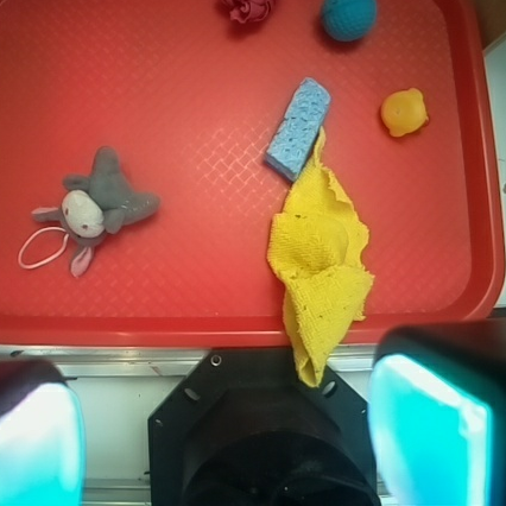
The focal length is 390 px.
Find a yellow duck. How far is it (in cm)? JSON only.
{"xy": [403, 113], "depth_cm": 28.3}
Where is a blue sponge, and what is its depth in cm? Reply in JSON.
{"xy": [298, 130], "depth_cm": 27.2}
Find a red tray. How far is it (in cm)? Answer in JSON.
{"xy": [107, 7], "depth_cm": 29.9}
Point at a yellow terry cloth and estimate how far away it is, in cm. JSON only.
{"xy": [320, 258], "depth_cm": 25.3}
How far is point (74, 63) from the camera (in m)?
0.294
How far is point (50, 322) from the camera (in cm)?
27.1
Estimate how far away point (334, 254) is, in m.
0.252
